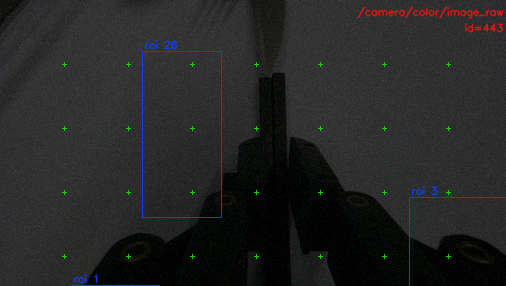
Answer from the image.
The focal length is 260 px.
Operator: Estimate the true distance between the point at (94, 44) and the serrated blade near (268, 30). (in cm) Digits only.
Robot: 9.4
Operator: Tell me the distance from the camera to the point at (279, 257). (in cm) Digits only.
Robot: 8.5
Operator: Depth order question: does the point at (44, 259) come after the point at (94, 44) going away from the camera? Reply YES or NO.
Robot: NO
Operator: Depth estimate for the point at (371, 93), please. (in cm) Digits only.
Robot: 12.8
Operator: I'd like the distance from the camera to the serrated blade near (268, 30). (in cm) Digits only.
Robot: 13.2
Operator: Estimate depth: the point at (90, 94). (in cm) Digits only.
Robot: 12.8
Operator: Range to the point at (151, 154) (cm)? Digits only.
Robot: 11.8
